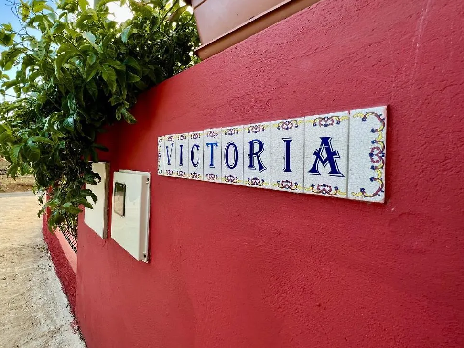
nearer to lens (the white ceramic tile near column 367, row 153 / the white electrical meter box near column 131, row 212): the white ceramic tile
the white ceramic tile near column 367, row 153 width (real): 2.5 inches
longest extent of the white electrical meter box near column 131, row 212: 13.3 inches
